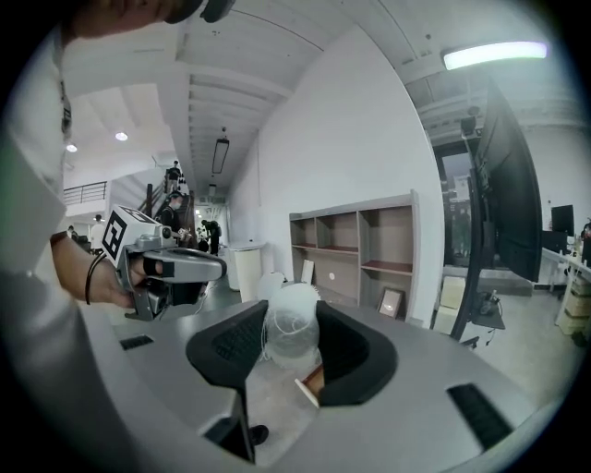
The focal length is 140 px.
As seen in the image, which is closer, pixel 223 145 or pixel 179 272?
pixel 179 272

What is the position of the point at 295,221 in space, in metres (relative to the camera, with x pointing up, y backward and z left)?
(0.112, -1.179, 0.004)

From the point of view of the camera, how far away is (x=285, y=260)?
5.142 feet

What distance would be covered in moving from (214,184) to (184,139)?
246.1 centimetres

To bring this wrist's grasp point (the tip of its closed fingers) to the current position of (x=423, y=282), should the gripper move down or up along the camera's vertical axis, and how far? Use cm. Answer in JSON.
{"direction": "down", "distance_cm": 17.1}

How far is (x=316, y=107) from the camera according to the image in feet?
3.073

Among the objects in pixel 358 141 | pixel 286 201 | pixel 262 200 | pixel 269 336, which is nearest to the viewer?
pixel 269 336

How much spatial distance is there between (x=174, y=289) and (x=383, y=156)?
92.4 cm

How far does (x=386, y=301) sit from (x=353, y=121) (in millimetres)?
1082

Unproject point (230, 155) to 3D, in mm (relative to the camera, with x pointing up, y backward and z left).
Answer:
(1711, -2636, 1431)

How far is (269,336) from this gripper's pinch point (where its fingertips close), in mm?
34

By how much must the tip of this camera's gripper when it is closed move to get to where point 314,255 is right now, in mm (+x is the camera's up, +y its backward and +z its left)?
(-120, -1031, -156)

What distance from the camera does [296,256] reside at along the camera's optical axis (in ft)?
3.929

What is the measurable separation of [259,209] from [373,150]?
1736mm

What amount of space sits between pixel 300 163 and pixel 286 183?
28.2 centimetres

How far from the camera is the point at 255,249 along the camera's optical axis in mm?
1546

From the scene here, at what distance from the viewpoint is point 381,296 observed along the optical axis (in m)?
0.657

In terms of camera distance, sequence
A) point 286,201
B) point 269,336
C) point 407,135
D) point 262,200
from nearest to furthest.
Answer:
point 269,336
point 407,135
point 286,201
point 262,200

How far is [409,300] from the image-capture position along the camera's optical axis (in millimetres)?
459

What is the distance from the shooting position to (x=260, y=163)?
1.952 m

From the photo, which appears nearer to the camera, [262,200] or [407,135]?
[407,135]

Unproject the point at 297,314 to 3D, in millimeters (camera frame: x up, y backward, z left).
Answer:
(-61, -97, -1)

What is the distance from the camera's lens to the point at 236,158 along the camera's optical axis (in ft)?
9.153

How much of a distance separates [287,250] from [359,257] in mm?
942

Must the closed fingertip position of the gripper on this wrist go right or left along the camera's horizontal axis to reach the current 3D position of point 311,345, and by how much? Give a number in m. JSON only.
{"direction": "right", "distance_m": 0.019}

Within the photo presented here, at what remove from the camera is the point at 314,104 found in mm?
950

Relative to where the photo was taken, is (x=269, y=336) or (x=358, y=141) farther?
(x=358, y=141)
